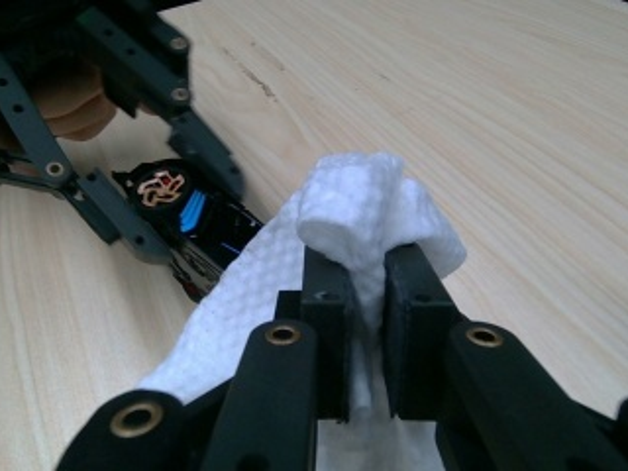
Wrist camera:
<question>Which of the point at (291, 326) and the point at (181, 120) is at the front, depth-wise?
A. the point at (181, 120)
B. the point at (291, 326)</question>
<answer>B. the point at (291, 326)</answer>
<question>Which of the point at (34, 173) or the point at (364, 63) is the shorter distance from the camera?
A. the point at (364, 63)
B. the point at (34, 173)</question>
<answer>B. the point at (34, 173)</answer>
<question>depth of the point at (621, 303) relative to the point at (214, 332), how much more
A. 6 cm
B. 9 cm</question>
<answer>B. 9 cm</answer>
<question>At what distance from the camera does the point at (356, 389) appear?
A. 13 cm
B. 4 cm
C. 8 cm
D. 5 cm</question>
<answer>C. 8 cm</answer>
